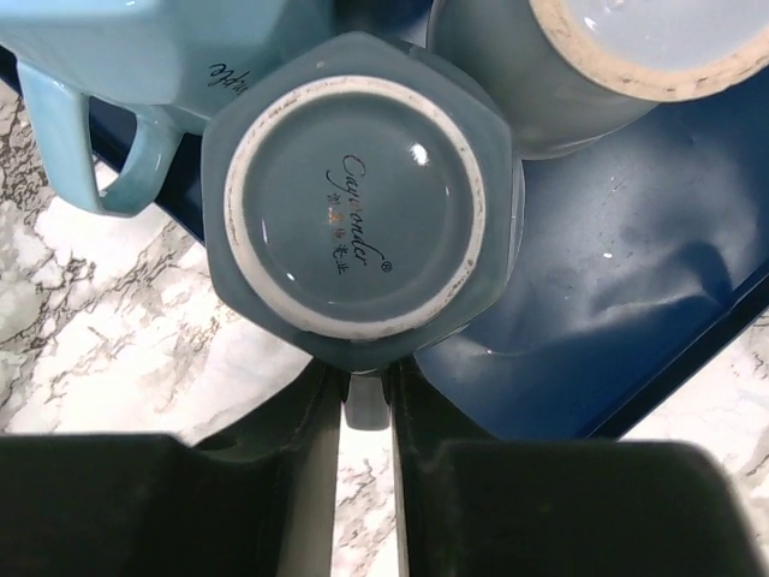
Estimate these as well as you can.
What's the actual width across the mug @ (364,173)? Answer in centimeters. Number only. 6.2
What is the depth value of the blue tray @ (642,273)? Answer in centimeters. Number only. 20.1
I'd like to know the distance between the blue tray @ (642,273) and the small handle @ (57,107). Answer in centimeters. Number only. 21.1
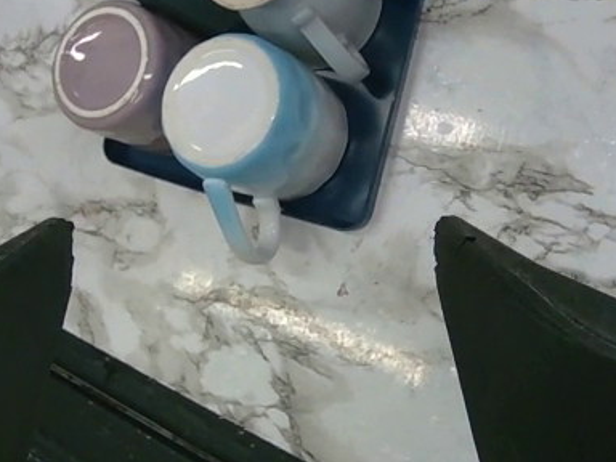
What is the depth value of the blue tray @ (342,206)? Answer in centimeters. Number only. 39.5
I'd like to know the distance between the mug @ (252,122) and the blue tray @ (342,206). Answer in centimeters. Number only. 10.0
